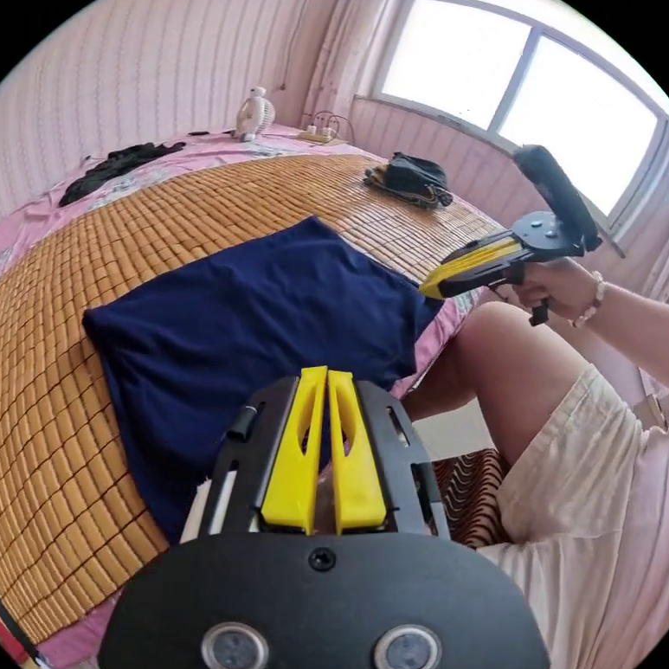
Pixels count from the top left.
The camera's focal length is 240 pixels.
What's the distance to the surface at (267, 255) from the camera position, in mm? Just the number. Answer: 459
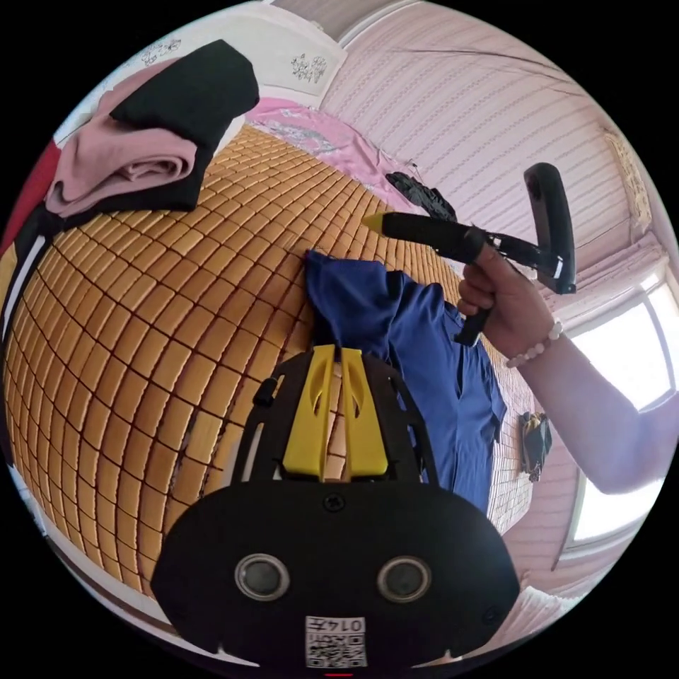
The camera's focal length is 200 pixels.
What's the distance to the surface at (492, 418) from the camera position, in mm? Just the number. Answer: 474
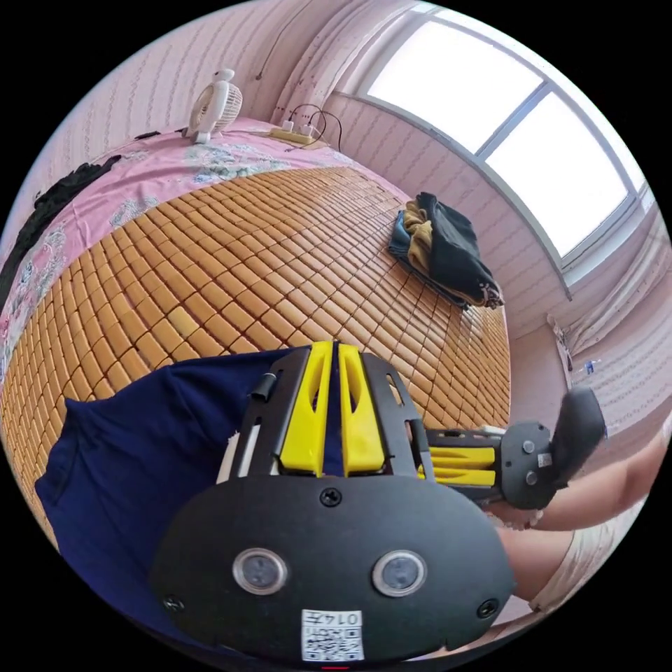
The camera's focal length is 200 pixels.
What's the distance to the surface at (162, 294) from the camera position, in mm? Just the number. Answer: 211
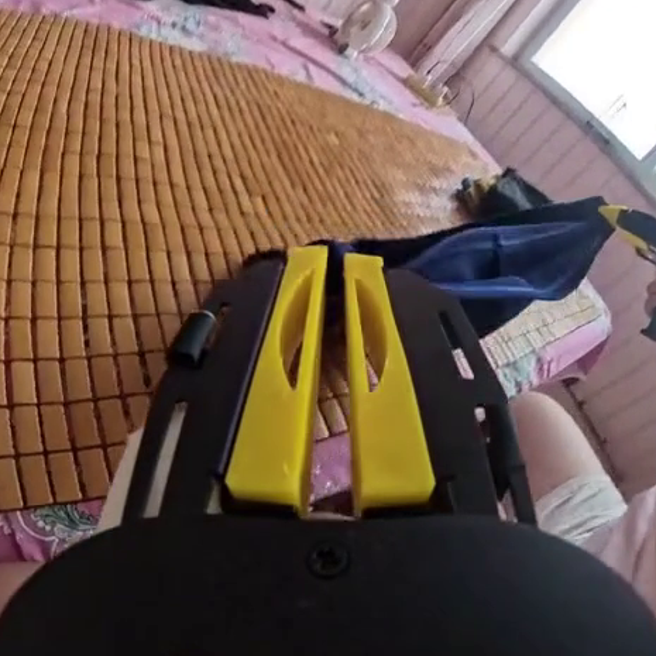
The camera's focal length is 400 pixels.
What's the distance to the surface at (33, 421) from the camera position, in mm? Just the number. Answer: 323
